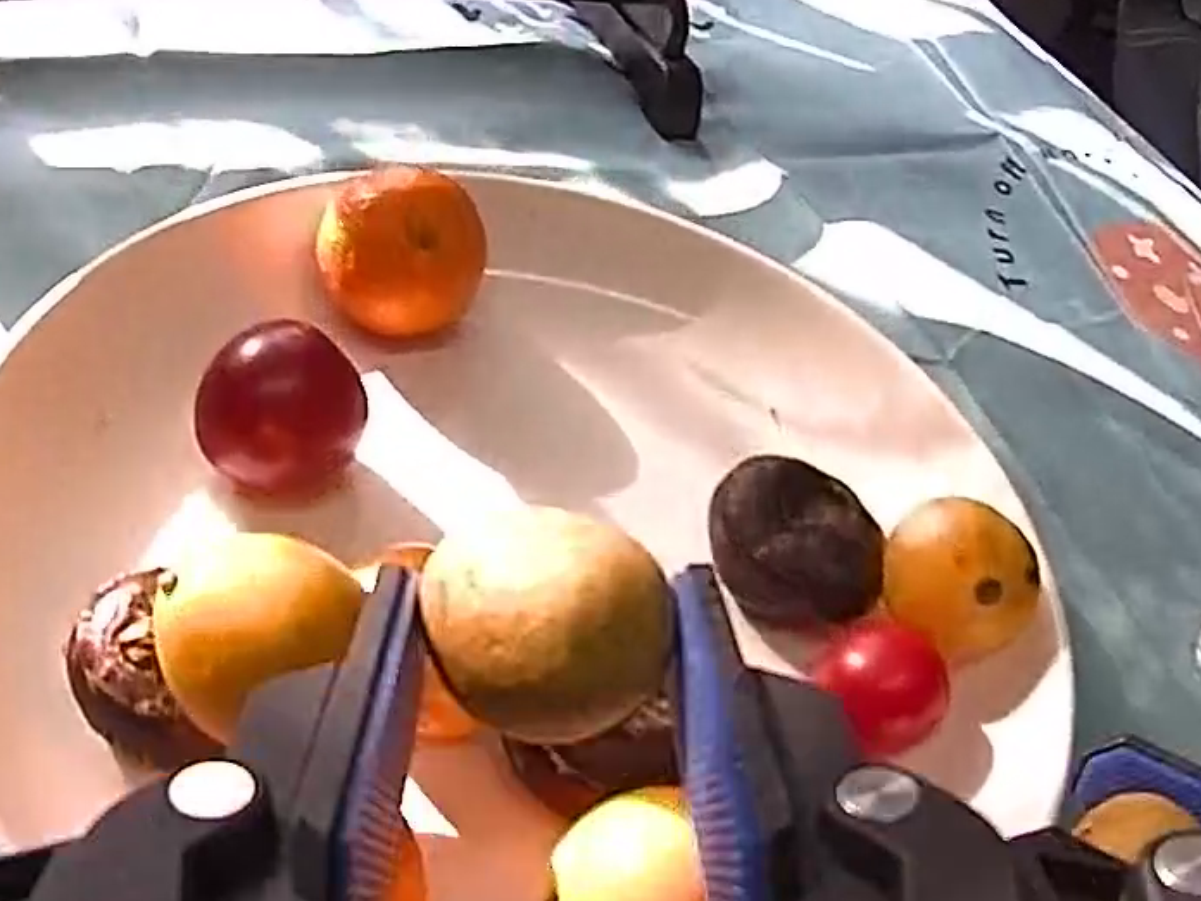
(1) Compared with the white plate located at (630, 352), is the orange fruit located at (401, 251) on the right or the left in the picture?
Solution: left
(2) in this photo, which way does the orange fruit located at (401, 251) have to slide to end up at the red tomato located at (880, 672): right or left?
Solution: right
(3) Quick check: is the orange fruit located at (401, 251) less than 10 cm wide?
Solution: yes
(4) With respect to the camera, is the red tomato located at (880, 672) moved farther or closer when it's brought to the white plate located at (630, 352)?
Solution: farther
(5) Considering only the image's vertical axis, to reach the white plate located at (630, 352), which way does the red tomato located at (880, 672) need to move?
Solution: up
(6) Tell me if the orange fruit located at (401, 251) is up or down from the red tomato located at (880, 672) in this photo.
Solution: up
